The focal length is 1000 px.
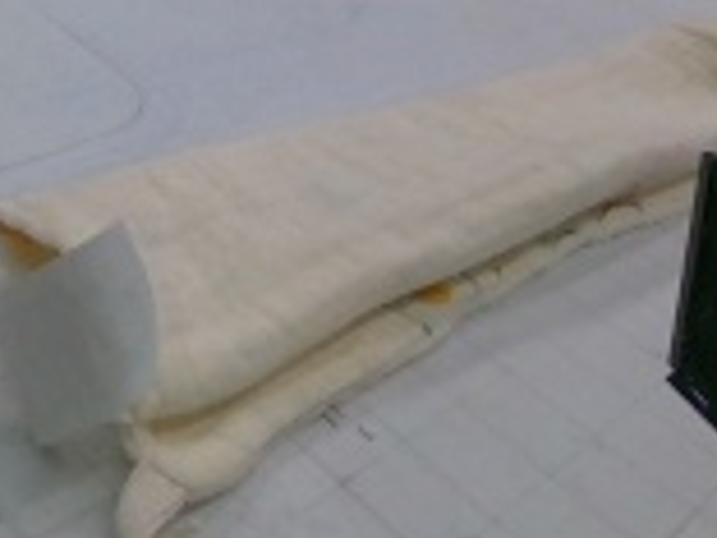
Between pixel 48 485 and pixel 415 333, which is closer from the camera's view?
pixel 48 485

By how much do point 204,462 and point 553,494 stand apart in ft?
0.245

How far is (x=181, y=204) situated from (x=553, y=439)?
9.8 cm

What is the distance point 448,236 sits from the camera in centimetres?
24.6

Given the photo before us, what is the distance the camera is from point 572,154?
0.942ft

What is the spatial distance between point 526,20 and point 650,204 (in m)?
0.147

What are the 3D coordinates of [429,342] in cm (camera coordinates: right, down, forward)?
(1.6, 1.7, 24.4)

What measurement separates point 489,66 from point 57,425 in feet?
0.838

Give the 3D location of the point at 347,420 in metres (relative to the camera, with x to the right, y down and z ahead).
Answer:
(-0.003, 0.032, 0.219)

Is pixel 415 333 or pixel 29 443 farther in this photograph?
pixel 415 333

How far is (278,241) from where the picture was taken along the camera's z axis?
0.231 metres

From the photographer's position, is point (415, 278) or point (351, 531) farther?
point (415, 278)

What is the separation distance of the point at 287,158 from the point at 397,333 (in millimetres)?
57

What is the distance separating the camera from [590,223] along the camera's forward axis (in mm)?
299

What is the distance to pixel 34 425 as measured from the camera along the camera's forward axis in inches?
7.18

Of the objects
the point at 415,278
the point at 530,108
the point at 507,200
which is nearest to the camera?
the point at 415,278

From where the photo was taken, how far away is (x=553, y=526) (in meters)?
0.212

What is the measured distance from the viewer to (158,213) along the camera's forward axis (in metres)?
0.225

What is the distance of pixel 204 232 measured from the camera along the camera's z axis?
0.226 meters

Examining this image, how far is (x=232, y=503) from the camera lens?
0.639ft

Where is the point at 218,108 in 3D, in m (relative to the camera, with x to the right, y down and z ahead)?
(-0.045, -0.051, 0.313)

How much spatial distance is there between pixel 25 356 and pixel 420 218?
10.6 cm

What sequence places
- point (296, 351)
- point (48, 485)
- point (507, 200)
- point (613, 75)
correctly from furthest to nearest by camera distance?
1. point (613, 75)
2. point (507, 200)
3. point (296, 351)
4. point (48, 485)
